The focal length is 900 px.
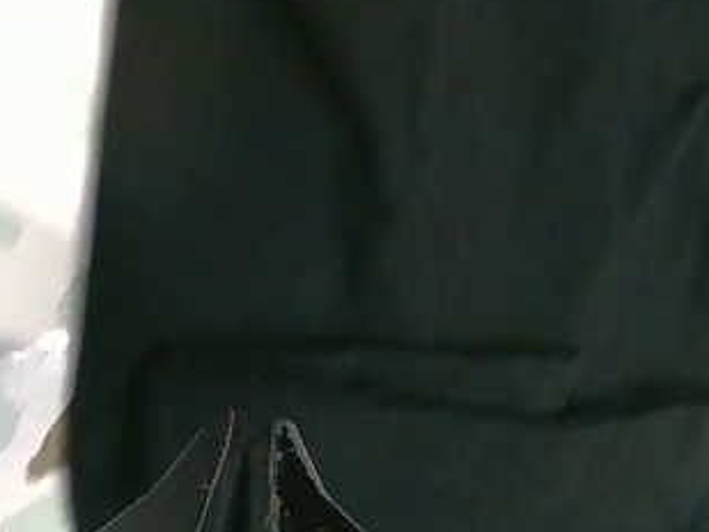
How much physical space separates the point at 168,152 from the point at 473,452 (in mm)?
115

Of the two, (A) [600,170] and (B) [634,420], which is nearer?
(A) [600,170]

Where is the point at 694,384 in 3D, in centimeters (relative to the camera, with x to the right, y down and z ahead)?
(11.1, 3.9, 29.8)

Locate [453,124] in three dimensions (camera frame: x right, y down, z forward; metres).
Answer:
(0.021, -0.030, 0.192)

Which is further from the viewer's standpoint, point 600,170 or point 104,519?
point 600,170

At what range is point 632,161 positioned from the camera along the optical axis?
0.236 m

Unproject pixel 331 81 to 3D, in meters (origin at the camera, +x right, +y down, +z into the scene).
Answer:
(-0.005, -0.035, 0.171)

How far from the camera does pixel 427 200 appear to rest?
7.63 inches

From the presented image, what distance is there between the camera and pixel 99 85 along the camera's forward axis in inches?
6.01

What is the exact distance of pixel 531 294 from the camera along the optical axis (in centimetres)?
22.4

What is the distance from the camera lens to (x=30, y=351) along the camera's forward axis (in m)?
0.159

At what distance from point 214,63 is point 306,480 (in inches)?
3.26

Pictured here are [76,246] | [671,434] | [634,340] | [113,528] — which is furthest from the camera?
[671,434]

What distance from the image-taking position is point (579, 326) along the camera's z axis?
0.242 meters

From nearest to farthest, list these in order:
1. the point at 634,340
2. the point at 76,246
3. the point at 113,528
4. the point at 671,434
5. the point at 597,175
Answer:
the point at 113,528 < the point at 76,246 < the point at 597,175 < the point at 634,340 < the point at 671,434

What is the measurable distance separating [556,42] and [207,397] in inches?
4.36

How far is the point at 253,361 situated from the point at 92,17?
7.3 centimetres

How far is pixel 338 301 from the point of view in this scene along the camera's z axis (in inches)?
7.43

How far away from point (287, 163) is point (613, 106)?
94 mm

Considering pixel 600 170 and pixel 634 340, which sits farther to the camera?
pixel 634 340

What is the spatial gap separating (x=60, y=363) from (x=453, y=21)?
0.103 meters

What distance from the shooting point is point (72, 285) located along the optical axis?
0.160 meters

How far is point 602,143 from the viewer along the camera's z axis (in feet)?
0.739
